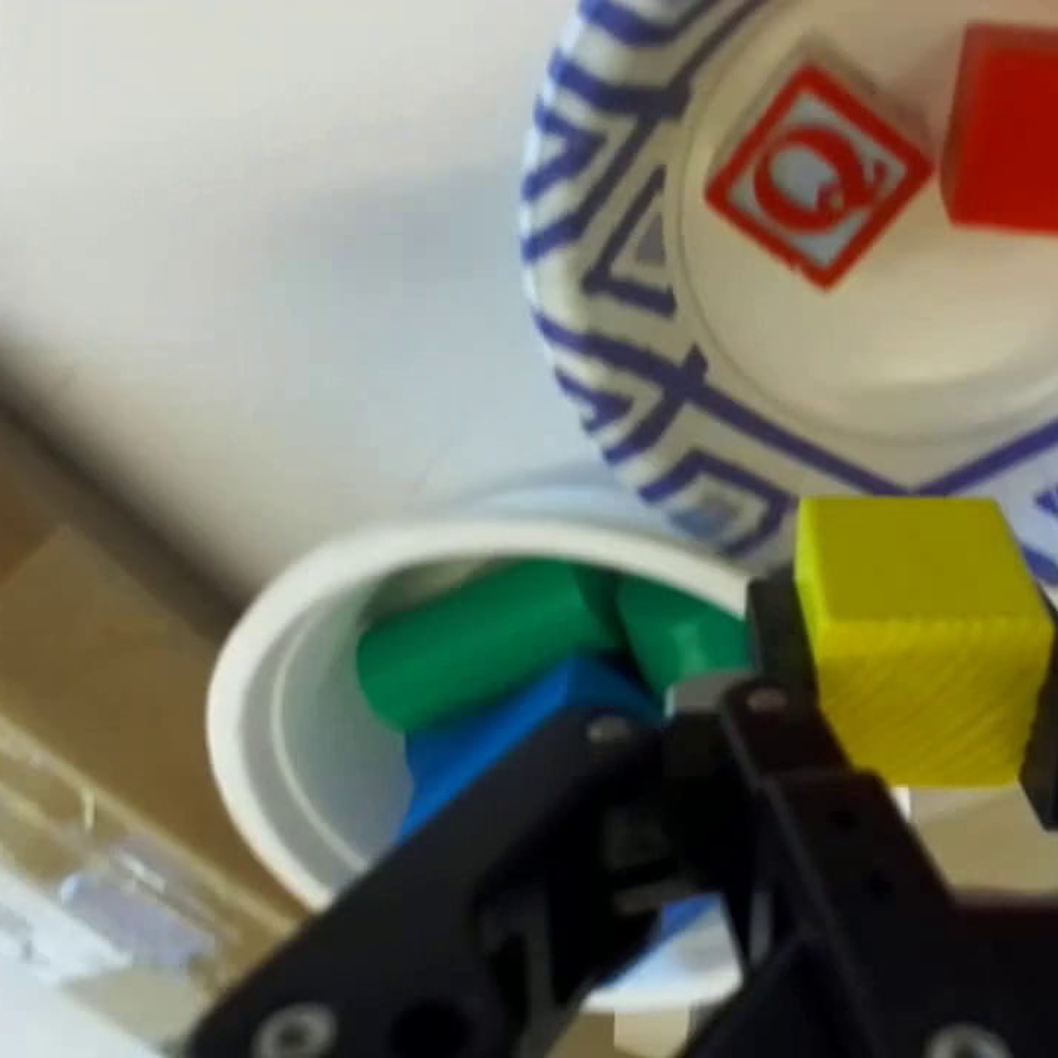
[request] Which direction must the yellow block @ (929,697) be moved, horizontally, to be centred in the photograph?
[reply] left
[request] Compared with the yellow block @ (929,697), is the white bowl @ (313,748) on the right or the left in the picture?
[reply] left
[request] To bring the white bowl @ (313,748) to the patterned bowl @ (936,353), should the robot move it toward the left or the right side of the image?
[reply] right
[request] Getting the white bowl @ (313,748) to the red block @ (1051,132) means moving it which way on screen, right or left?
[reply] right
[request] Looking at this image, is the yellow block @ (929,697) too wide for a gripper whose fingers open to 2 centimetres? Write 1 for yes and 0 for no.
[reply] 1
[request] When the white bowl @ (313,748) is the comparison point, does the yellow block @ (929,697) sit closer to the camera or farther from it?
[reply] closer
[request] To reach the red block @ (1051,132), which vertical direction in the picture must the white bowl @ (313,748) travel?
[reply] up
